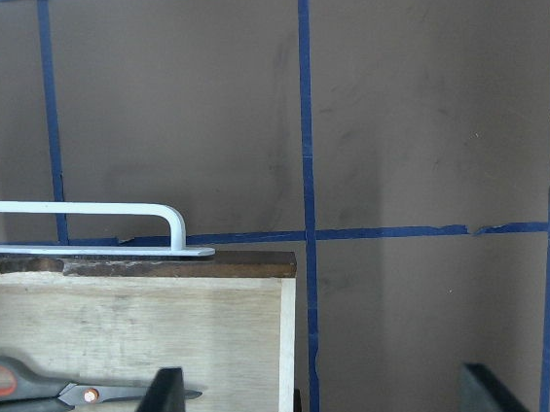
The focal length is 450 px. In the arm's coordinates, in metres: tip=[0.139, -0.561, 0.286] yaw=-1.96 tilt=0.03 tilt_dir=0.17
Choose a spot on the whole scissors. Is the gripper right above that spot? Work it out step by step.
Whole scissors: pixel (13, 397)
Where the gripper would land: (301, 247)
Error right in the picture ≈ -0.218 m
Error up in the picture ≈ -0.091 m
Picture right, in the arm's axes = (cos(yaw), sin(yaw)) = (cos(-1.96), sin(-1.96)) = (-0.379, -0.925)
Picture up, in the arm's axes = (-sin(yaw), cos(yaw)) = (0.925, -0.379)
Move = error right × picture right + error up × picture up = -0.218 × (-0.379, -0.925) + (-0.091) × (0.925, -0.379) = (-0.002, 0.236) m
Goal = tip + move = (0.139, -0.561) + (-0.002, 0.236) = (0.137, -0.325) m
Length of the move = √((-0.002)² + 0.236²) = 0.236 m
Lined up (within 0.02 m)? 0.236 ≥ 0.02, so no
